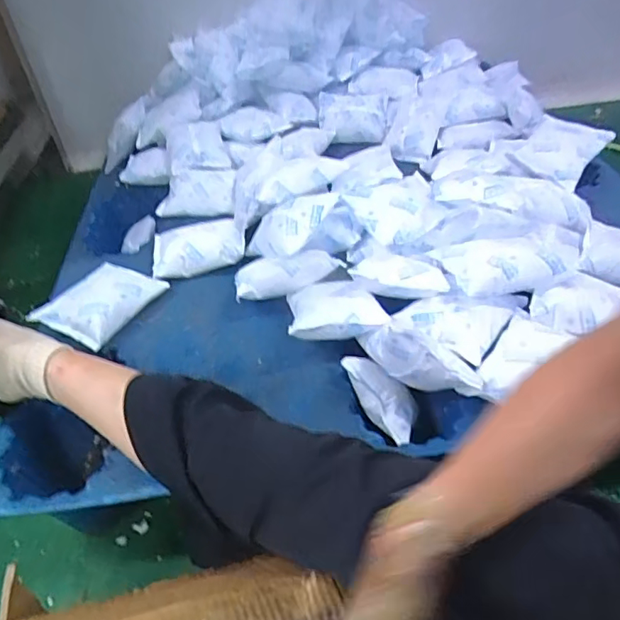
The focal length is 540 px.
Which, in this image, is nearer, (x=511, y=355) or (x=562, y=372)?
(x=562, y=372)

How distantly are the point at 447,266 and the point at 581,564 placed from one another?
400 mm

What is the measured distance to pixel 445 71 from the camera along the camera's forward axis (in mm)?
1314

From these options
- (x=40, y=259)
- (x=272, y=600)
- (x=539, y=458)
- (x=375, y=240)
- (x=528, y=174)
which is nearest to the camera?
(x=539, y=458)

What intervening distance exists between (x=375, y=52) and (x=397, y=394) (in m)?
0.965

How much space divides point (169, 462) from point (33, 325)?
1.183 ft

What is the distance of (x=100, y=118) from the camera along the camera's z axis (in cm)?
137.0

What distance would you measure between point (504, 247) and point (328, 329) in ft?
0.831

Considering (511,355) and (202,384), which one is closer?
(202,384)

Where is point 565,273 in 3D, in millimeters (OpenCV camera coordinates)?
(320, -46, 674)

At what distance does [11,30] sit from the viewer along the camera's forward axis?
122.5 centimetres

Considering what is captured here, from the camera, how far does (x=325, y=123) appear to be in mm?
1217

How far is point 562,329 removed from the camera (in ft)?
2.121

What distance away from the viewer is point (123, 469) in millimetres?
588

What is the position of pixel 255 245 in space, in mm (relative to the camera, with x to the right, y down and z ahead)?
(-85, -100, 830)

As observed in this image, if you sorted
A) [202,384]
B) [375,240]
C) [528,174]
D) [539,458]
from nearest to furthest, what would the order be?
[539,458]
[202,384]
[375,240]
[528,174]

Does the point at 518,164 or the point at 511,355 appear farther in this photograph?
the point at 518,164

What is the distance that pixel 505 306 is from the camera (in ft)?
2.259

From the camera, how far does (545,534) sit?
1.245 ft

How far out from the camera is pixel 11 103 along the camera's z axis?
1334 millimetres

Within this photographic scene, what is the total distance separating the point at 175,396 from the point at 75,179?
1178mm

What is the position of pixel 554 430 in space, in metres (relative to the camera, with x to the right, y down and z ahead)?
(0.169, 0.083, 0.369)

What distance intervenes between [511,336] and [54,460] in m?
0.601
